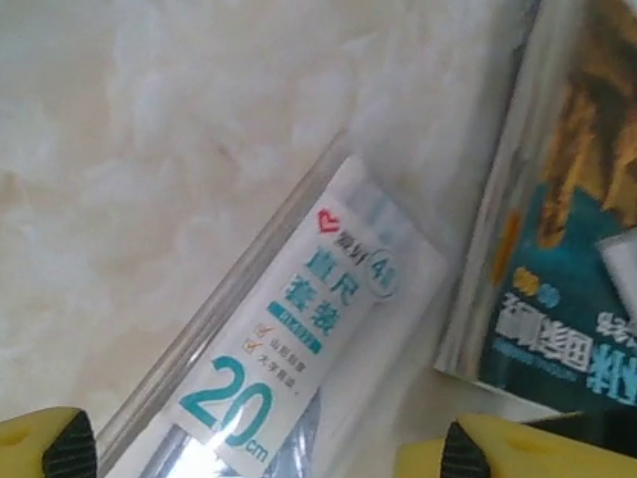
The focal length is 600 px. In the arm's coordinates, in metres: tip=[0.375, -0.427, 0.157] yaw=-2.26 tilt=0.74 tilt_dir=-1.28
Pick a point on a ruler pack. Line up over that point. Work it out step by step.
Ruler pack: at (274, 371)
Going straight down, the gripper lands at: (95, 365)
Gap right in the picture ≈ 0.068 m
Gap up in the picture ≈ -0.004 m
Picture right, in the arm's axes = (cos(yaw), sin(yaw)) = (cos(-2.26), sin(-2.26)) = (-0.636, -0.772)
Picture up, in the arm's axes = (-sin(yaw), cos(yaw)) = (0.772, -0.636)
Move = gap right × picture right + gap up × picture up = 0.068 × (-0.636, -0.772) + (-0.004) × (0.772, -0.636) = (-0.046, -0.050) m
Goal = tip + move = (0.375, -0.427) + (-0.046, -0.050) = (0.329, -0.477) m
Distance to move = √((-0.046)² + (-0.050)²) = 0.068 m
Lined up already (within 0.02 m)? 0.068 ≥ 0.02, so no
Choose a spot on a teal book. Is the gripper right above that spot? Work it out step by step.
Teal book: at (579, 248)
Going straight down, the gripper lands at: (95, 365)
Gap right in the picture ≈ 0.237 m
Gap up in the picture ≈ 0.052 m
Picture right, in the arm's axes = (cos(yaw), sin(yaw)) = (cos(-2.26), sin(-2.26)) = (-0.636, -0.772)
Picture up, in the arm's axes = (-sin(yaw), cos(yaw)) = (0.772, -0.636)
Move = gap right × picture right + gap up × picture up = 0.237 × (-0.636, -0.772) + 0.052 × (0.772, -0.636) = (-0.111, -0.216) m
Goal = tip + move = (0.375, -0.427) + (-0.111, -0.216) = (0.264, -0.643) m
Distance to move = √((-0.111)² + (-0.216)²) = 0.243 m
Lined up (within 0.02 m)? 0.243 ≥ 0.02, so no
